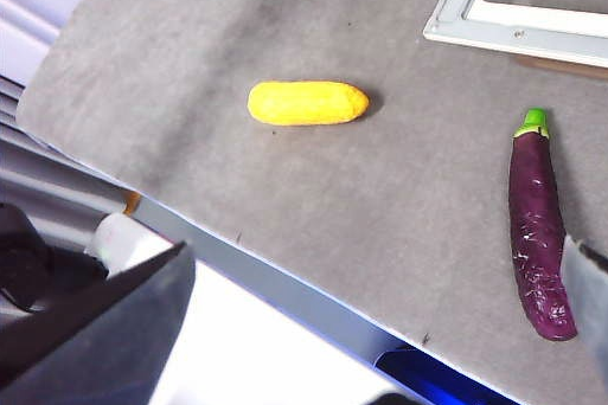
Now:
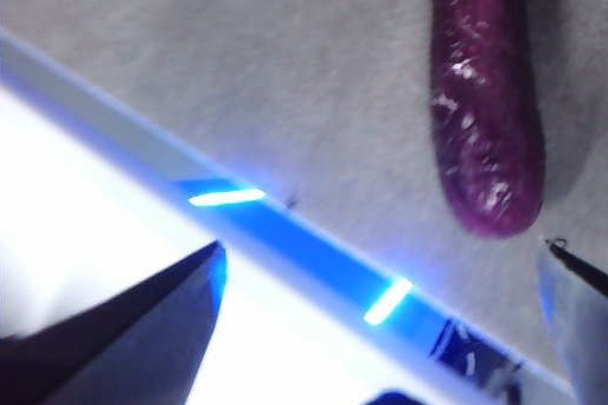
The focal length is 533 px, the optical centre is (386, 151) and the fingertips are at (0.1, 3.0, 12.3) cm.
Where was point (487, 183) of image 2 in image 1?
[550, 300]
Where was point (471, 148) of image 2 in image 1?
[538, 279]
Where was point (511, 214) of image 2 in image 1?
[566, 319]
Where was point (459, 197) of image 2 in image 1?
[534, 309]
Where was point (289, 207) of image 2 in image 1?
[424, 343]
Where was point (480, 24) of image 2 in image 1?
[536, 216]
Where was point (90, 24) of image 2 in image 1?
[300, 236]
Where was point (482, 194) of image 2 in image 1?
[548, 306]
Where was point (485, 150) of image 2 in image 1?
[546, 279]
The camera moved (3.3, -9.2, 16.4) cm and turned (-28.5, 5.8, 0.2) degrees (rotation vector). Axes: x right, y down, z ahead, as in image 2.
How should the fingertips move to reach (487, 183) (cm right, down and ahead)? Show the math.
Match in image 1: (550, 300)
Lens distortion: small
With the camera's turn undone = (550, 300) rotated by (28.5, -5.8, -0.2) degrees = (490, 28)
Parallax in y = 28 - 183 = -155 px
Pixels from centre = 28 - 151 = -123 px
Depth = (focal length * move down - pixels from centre * move ahead) / parallax = (533 * (-9.2) - (-123) * 16.4) / (-155) = (-4903.6 - (-2017.2)) / (-155) = -2886.4 / (-155) = 18.6 cm
Right of the camera = (x - centre x) * depth / focal length = (487 - 386) * 18.6 / 533 = 3.5 cm
Down from the camera = (y - centre y) * depth / focal length = (183 - 151) * 18.6 / 533 = 1.1 cm
From the fingertips = (right, down, depth) - fingertips = (3.5, 1.1, 18.6) - (0.1, 3.0, 12.3) = (3.4, -1.9, 6.3) cm
Between the fingers? no
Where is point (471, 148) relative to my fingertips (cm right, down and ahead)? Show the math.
Match in image 1: (538, 279)
Lens distortion: small
With the camera's turn undone = (538, 279) rotated by (28.5, -5.8, -0.2) degrees = (481, 8)
Parallax in y = 8 - 148 = -140 px
Pixels from centre = 8 - 151 = -143 px
Depth = (focal length * move down - pixels from centre * move ahead) / parallax = (533 * (-9.2) - (-143) * 16.4) / (-140) = (-4903.6 - (-2345.2)) / (-140) = -2558.4 / (-140) = 18.3 cm
Right of the camera = (x - centre x) * depth / focal length = (471 - 386) * 18.3 / 533 = 2.9 cm
Down from the camera = (y - centre y) * depth / focal length = (148 - 151) * 18.3 / 533 = -0.1 cm
From the fingertips = (right, down, depth) - fingertips = (2.9, -0.1, 18.3) - (0.1, 3.0, 12.3) = (2.8, -3.1, 6.0) cm
Between the fingers? no
